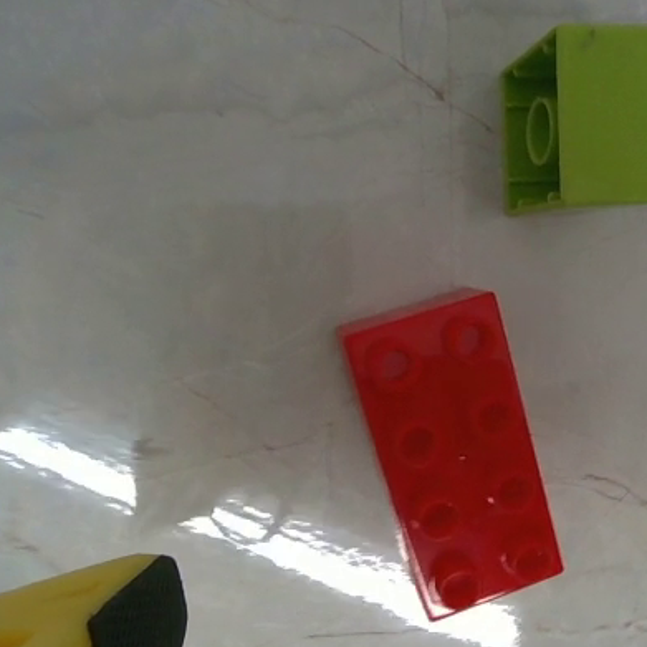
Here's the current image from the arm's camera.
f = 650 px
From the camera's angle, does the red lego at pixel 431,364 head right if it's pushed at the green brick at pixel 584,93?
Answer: yes
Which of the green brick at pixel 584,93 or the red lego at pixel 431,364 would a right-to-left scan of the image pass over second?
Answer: the red lego
